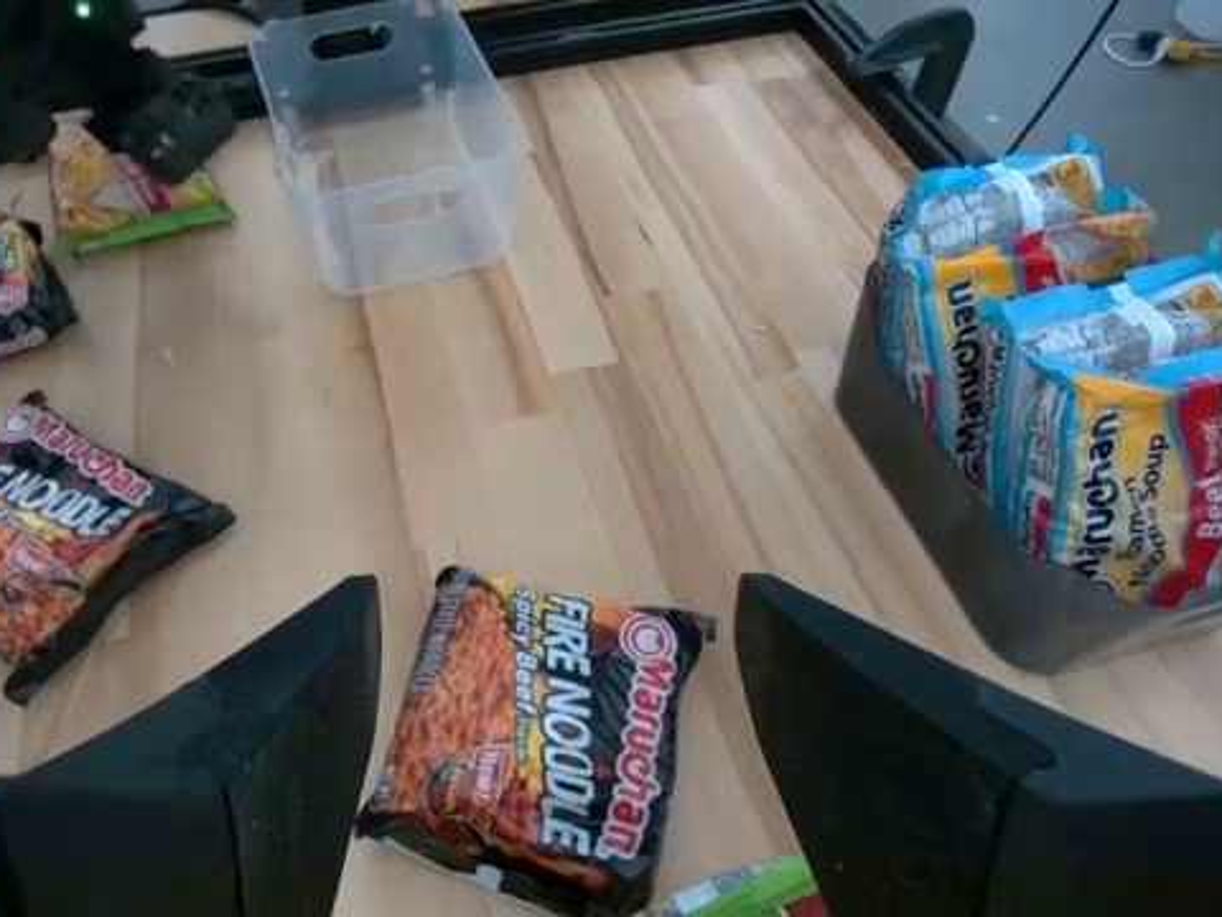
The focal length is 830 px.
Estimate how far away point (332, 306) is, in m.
0.51
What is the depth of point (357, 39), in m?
0.59
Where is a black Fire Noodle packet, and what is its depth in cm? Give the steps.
Position in the image: (535, 727)
Edges: (400, 707), (674, 775)
Apparent span = sqrt((674 - 400)^2 + (775 - 707)^2) = 282 px
Actual span ≈ 10.9 cm
Depth = focal length * actual span / apparent span = 830 * 10.9 / 282 = 32.1 cm
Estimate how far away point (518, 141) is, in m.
0.47
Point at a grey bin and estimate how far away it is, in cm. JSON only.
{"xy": [955, 520], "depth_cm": 36.7}
